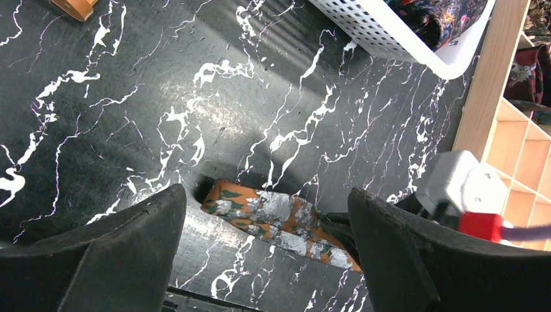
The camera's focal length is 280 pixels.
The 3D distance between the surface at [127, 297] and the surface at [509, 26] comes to 62.3 cm.
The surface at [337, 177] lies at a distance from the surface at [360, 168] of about 4.1 cm.
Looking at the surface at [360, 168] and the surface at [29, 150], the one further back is the surface at [360, 168].
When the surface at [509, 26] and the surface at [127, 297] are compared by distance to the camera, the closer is the surface at [127, 297].
